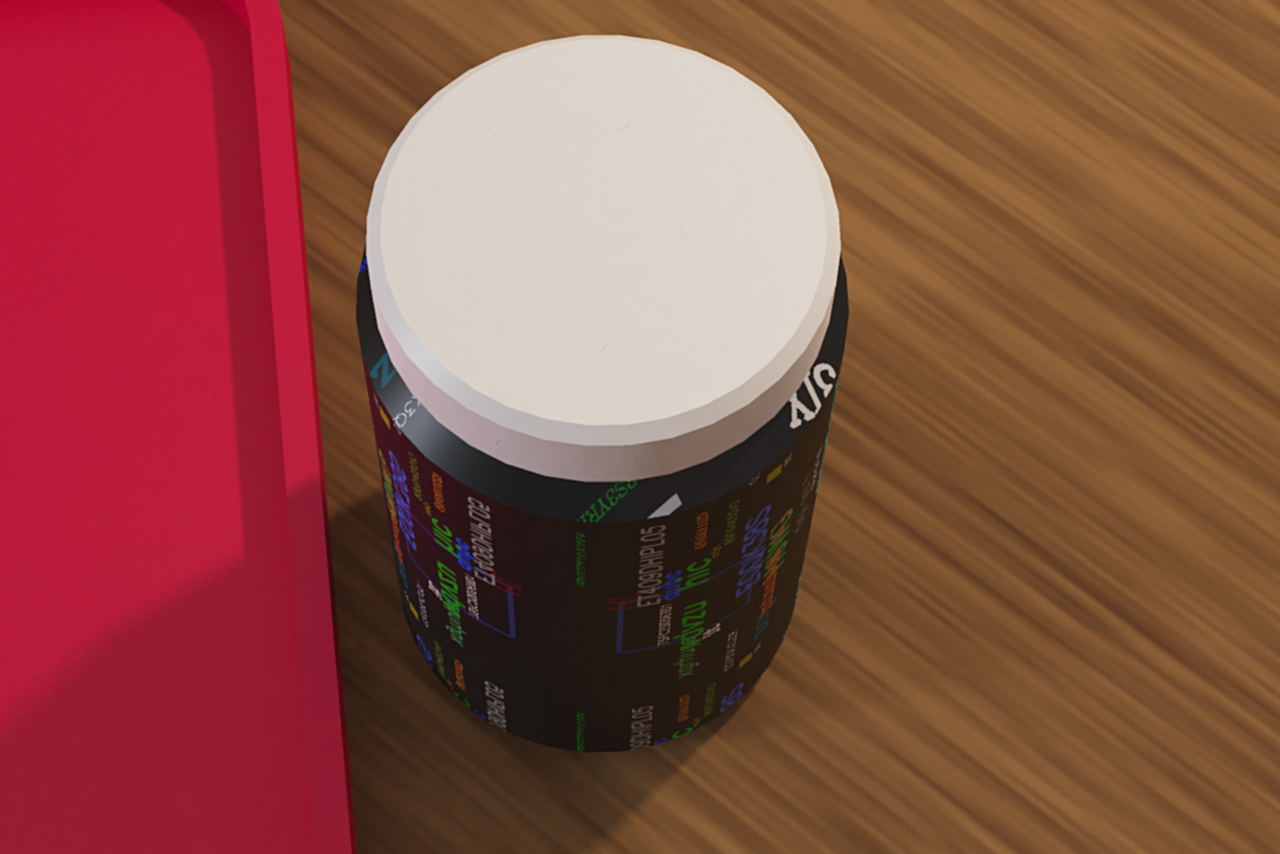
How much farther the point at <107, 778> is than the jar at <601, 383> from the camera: 4 inches.
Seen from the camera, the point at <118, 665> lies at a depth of 18 inches.
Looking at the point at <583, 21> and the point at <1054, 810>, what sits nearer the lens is the point at <1054, 810>.
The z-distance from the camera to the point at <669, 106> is 14 inches.
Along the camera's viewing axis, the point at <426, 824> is 17 inches out.
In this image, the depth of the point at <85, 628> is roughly 18 inches.
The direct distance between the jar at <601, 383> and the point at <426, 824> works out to 5 inches.
